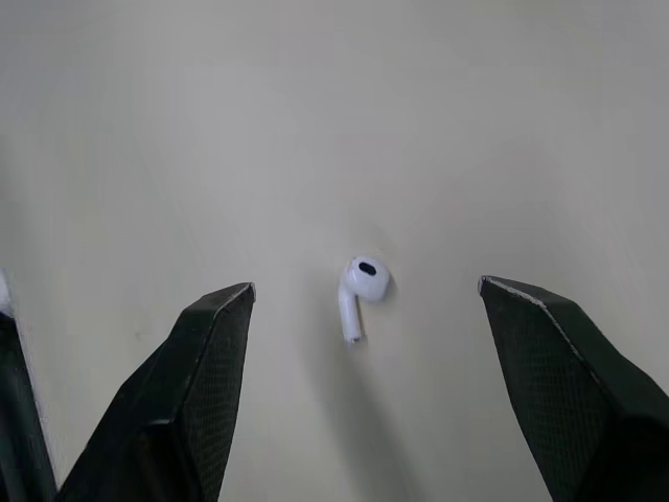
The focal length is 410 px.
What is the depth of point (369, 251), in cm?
14.7
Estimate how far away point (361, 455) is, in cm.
14.1
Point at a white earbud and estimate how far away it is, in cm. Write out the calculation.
Location: (366, 277)
Edge pixels: (342, 322), (377, 259)
Span in pixels = sqrt((377 - 342)^2 + (322 - 259)^2) = 72 px
Real span: about 2.5 cm
Depth = focal length * real span / span in pixels = 410 * 2.5 / 72 = 14.2 cm
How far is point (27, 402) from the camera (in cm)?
15.8
